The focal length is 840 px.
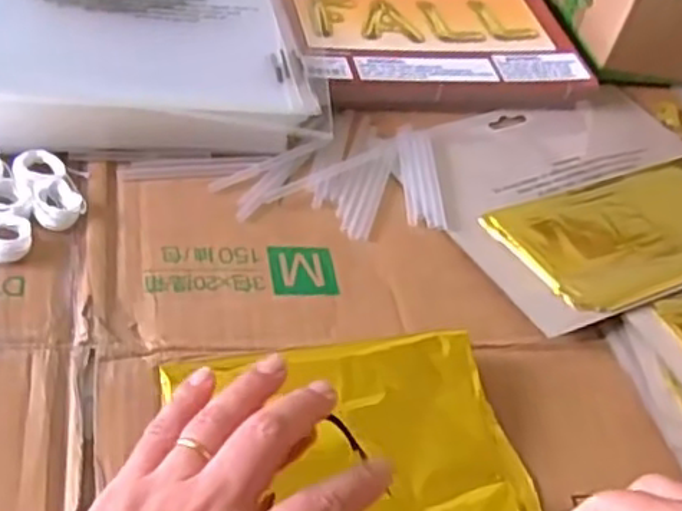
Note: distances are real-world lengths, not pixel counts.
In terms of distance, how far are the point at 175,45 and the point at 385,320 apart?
22.1 cm

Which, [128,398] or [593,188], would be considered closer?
[128,398]

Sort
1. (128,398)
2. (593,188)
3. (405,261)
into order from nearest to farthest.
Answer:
(128,398) → (405,261) → (593,188)

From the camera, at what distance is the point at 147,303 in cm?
40.1

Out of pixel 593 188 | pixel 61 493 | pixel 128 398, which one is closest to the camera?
pixel 61 493

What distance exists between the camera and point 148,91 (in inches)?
18.51

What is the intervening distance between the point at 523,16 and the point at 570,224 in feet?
0.67

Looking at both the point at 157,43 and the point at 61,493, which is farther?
the point at 157,43

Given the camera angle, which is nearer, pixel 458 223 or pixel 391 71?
pixel 458 223

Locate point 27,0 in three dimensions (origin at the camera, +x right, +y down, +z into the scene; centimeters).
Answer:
(-20.2, -16.5, 51.6)

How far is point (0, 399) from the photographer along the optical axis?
350mm

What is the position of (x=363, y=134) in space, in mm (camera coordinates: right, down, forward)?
(13, -74, 519)

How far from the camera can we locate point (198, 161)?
0.48 metres

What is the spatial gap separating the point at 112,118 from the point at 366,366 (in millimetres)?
202

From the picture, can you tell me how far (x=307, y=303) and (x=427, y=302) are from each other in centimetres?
6.0

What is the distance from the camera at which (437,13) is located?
59.7cm

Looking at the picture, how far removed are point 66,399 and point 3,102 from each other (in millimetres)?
175

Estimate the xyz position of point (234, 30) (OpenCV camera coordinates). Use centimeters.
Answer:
(-6.8, -14.3, 52.8)

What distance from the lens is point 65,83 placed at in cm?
45.4

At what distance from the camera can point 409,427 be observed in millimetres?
375

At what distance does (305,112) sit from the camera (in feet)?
1.57

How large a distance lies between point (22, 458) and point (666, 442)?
28.0 cm

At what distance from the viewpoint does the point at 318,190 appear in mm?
479
